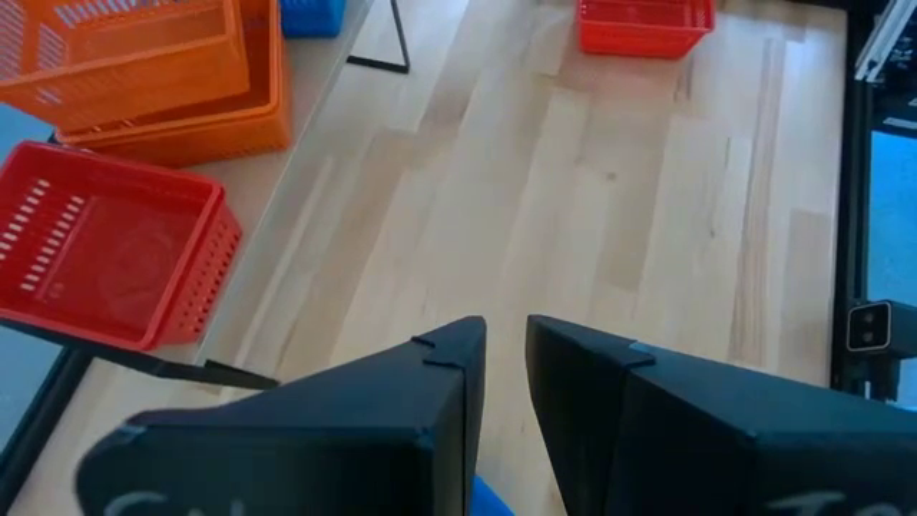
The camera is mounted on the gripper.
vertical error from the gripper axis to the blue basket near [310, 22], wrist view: Up 11 centimeters.
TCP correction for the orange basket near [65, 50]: Left 31 centimeters, up 9 centimeters.
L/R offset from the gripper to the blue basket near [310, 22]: Left 14 centimeters.
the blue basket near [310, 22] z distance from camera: 39 centimeters.
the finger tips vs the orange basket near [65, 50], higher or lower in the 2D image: Lower.
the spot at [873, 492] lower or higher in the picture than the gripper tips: Lower.
